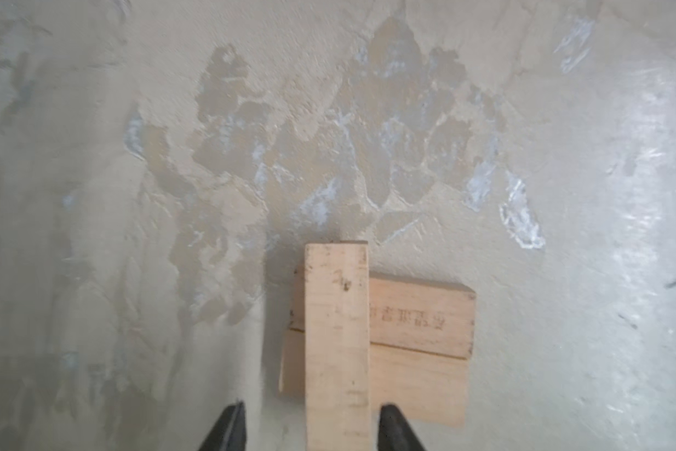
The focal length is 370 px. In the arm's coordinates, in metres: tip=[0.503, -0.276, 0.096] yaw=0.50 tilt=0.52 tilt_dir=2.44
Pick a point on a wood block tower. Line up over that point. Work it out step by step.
Wood block tower: at (336, 351)
Going straight down, the gripper lands at: (334, 322)
Error right in the picture ≈ 0.000 m
Error up in the picture ≈ -0.010 m
Picture right, in the arm's axes = (cos(yaw), sin(yaw)) = (cos(0.50), sin(0.50)) = (0.878, 0.479)
Picture up, in the arm's axes = (-sin(yaw), cos(yaw)) = (-0.479, 0.878)
Move = error right × picture right + error up × picture up = 0.000 × (0.878, 0.479) + (-0.010) × (-0.479, 0.878) = (0.005, -0.009) m
Target = tip + move = (0.503, -0.276) + (0.005, -0.009) = (0.508, -0.285) m
Length of the move = √(0.005² + (-0.009)²) = 0.010 m
Lined up before moving (within 0.02 m)? 0.010 < 0.02, so yes
